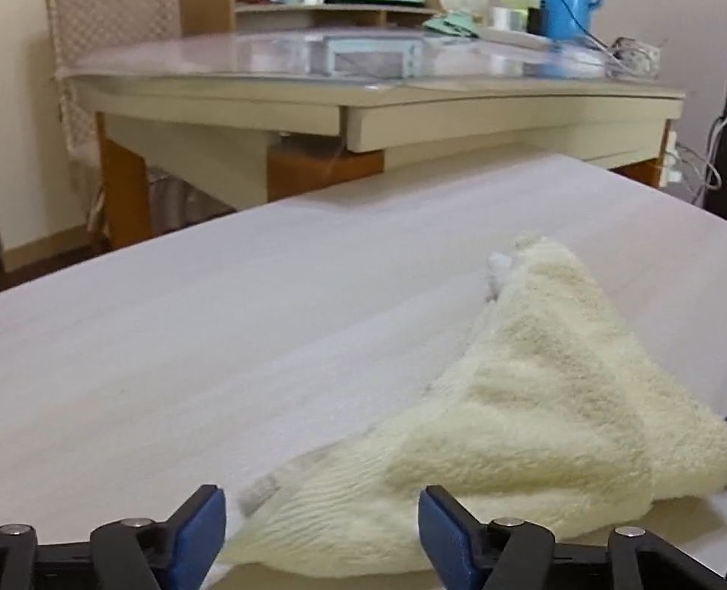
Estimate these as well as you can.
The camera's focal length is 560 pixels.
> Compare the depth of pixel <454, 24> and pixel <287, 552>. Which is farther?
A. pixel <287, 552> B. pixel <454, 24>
B.
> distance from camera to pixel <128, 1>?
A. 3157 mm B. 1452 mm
B.
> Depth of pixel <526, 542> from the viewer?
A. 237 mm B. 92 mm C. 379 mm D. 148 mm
B.
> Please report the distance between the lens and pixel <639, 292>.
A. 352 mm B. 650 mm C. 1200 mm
A.
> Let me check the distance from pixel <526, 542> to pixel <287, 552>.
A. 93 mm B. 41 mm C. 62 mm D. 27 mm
A.
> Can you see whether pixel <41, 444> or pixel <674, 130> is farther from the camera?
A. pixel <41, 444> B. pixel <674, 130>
B.
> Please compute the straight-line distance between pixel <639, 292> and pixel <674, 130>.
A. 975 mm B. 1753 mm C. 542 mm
A.
